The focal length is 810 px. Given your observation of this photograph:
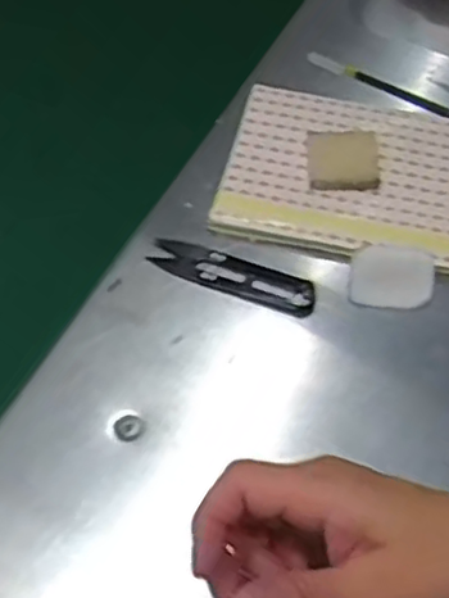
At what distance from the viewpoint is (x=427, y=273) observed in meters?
0.47

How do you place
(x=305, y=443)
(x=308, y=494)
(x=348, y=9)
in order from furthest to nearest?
(x=348, y=9)
(x=305, y=443)
(x=308, y=494)

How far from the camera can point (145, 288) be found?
0.48 metres

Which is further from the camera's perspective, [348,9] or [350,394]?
[348,9]

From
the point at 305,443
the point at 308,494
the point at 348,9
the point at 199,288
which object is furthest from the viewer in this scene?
the point at 348,9

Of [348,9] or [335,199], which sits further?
[348,9]

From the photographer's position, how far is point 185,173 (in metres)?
0.53

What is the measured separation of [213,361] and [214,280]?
0.05 metres

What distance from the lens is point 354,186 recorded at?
1.649 feet

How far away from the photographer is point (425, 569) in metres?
0.32

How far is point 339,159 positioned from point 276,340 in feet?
0.43

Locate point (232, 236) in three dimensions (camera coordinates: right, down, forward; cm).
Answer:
(0.5, -3.8, 49.0)

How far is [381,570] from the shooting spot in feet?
1.04

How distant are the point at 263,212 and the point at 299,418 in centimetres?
13.1

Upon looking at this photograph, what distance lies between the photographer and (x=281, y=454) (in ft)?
1.40

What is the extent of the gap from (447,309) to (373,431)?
0.09m

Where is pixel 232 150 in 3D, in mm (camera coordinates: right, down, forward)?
(6, -97, 524)

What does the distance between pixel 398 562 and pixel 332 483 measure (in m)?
0.04

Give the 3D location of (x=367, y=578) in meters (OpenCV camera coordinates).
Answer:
(0.055, 0.106, 0.313)

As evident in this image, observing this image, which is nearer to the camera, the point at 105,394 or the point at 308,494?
the point at 308,494

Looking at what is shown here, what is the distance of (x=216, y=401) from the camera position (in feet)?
1.45

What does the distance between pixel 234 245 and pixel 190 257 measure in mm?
27

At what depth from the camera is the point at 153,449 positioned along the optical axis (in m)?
0.43
